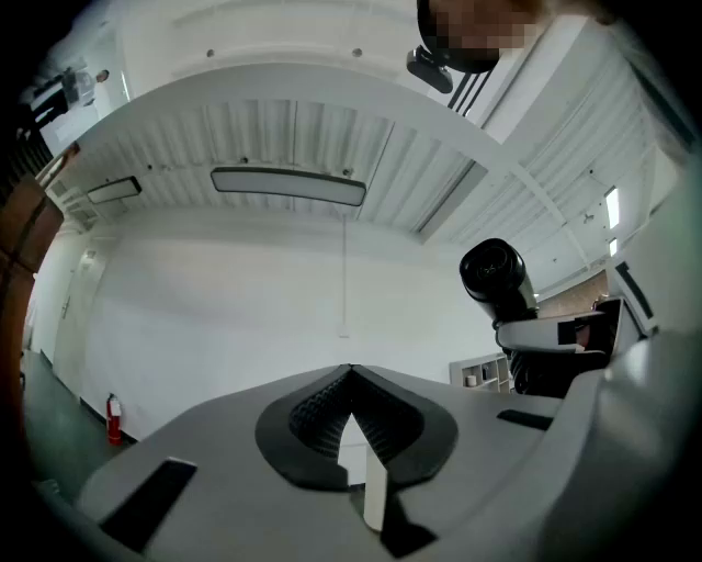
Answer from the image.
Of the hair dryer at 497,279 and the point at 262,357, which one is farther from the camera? The point at 262,357 is deeper.
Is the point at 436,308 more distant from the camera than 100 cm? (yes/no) Yes.
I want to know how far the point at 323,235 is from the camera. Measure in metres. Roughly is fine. I'd estimate 1.60 m.
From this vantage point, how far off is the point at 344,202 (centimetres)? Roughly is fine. Close to 119 cm.
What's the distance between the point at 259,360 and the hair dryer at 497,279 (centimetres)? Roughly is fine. Estimated: 132 cm.
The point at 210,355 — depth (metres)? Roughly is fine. 0.94 m or so.
